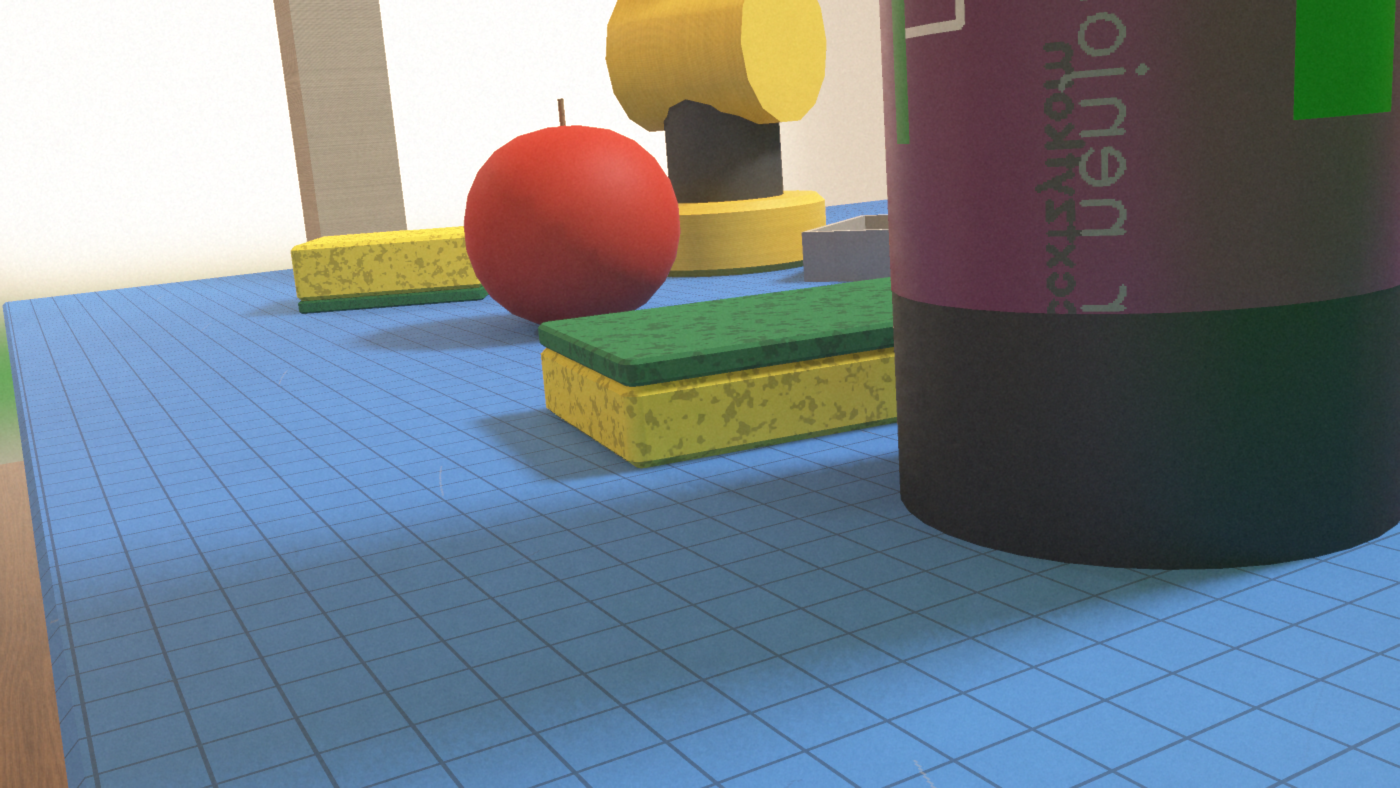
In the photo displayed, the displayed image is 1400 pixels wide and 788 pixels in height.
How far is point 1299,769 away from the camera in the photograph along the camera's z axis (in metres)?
0.132

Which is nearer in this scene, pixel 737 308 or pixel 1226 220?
pixel 1226 220

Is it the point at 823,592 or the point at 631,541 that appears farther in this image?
the point at 631,541

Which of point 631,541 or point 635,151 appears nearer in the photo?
point 631,541

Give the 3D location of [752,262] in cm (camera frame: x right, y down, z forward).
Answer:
(2.6, -6.4, 60.2)

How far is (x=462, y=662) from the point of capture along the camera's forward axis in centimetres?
17.6

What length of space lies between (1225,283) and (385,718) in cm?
13.2

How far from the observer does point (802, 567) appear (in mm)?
203

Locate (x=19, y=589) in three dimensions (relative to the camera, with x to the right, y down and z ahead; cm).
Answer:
(-166.1, 47.7, 301.9)

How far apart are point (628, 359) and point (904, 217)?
0.076 m

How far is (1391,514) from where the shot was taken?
7.86 inches

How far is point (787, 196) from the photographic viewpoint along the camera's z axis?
620mm

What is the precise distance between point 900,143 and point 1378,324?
3.12 inches

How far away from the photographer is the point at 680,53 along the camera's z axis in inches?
23.47

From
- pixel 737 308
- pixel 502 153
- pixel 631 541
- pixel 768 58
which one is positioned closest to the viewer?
pixel 631 541

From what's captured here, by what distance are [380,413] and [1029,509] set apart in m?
0.207

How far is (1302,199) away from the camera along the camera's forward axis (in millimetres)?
178

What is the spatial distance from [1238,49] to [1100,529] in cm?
7.3

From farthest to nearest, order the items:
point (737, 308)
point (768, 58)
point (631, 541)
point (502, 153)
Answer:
point (768, 58) → point (502, 153) → point (737, 308) → point (631, 541)

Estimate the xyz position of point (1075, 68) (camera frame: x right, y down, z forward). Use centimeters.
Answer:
(5.4, -4.7, 17.9)

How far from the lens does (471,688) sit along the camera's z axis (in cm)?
16.7

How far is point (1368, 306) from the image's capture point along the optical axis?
0.611ft

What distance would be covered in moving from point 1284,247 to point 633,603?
0.361ft
